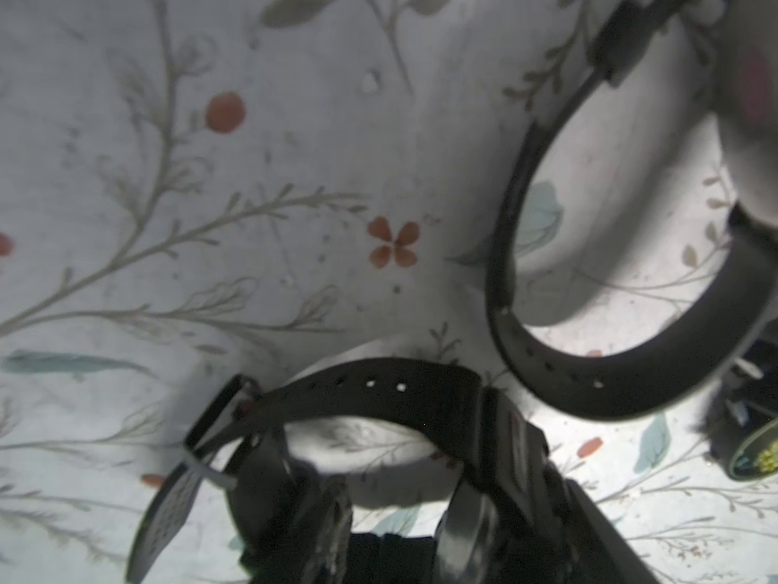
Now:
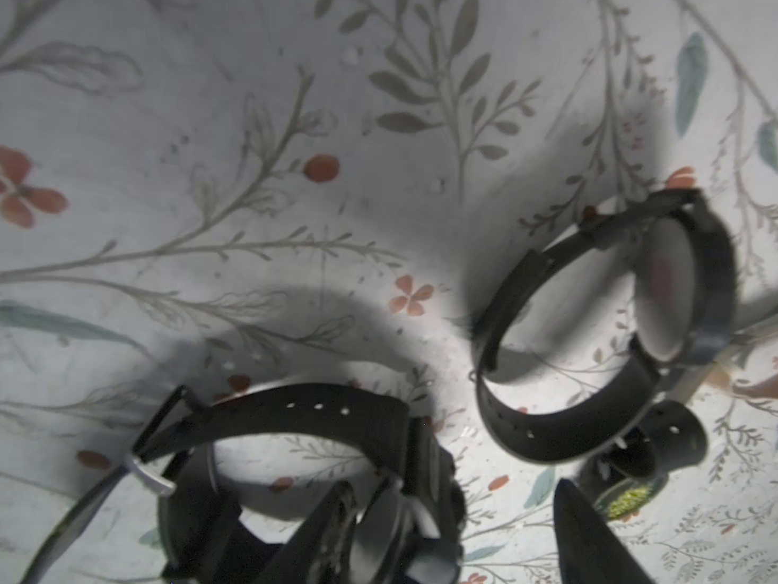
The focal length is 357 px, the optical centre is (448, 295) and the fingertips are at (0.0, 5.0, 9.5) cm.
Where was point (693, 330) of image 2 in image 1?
out of view
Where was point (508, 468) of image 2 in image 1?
[596, 429]
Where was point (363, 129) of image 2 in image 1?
[250, 41]
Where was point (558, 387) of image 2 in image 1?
[639, 314]
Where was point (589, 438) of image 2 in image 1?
[686, 371]
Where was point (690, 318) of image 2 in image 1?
out of view
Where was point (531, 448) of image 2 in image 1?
[595, 402]
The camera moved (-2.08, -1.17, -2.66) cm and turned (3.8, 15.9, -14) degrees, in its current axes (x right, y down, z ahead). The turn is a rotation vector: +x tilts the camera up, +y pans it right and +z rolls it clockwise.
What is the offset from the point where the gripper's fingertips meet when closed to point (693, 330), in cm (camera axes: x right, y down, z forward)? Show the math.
In image 1: out of view, so can't triangulate
Depth by eye ≈ 8.1 cm
Right of the camera = (x - centre x) × depth / focal length = (693 - 448) × 8.1 / 357 = 5.6 cm
Down from the camera = (y - centre y) × depth / focal length = (330 - 295) × 8.1 / 357 = 0.8 cm
From the fingertips = (right, down, depth) - fingertips = (5.6, 0.8, 8.1) - (0.0, 5.0, 9.5) = (5.6, -4.2, -1.4) cm
Would closing now pinch that exact spot? no
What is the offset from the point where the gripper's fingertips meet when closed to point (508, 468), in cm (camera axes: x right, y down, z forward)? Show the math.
In image 1: (596, 429)
Lens distortion: small
Corrected for the turn = (596, 429) rotated by (-3.8, -15.9, 14) degrees = (455, 467)
Disparity in x = 455 - 508 = -53 px
Pixels from centre = 455 - 448 = 7 px
Depth = (focal length × move right - pixels from centre × move ahead) / disparity = (357 × (-2.08) - 7 × (-2.66)) / (-53) = (-742.56 - (-18.62)) / (-53) = -723.94 / (-53) = 13.7 cm
Right of the camera ≈ 2.3 cm
Down from the camera ≈ 6.2 cm
From the fingertips = (right, down, depth) - fingertips = (2.3, 6.2, 13.7) - (0.0, 5.0, 9.5) = (2.3, 1.2, 4.2) cm
Would closing now pinch that exact spot? no
